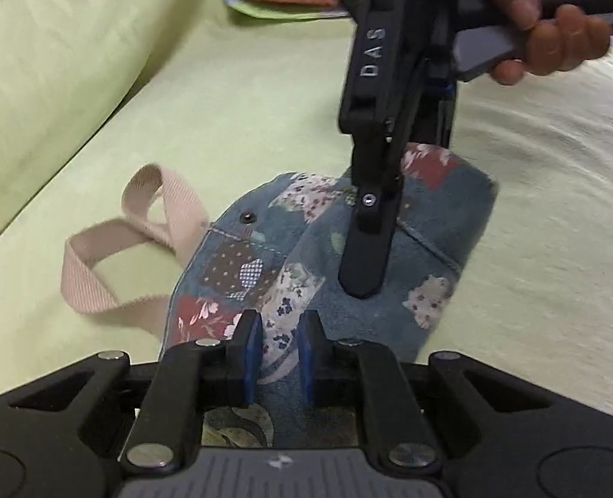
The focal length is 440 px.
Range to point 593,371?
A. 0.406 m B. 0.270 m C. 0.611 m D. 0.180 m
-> D. 0.180 m
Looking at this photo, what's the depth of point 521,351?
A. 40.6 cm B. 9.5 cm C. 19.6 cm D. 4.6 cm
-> C. 19.6 cm
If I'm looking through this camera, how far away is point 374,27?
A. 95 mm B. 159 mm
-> B. 159 mm
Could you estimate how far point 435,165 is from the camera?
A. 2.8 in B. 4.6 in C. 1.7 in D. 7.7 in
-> D. 7.7 in
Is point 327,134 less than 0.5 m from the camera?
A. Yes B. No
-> A. Yes
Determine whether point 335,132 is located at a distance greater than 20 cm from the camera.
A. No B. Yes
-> B. Yes
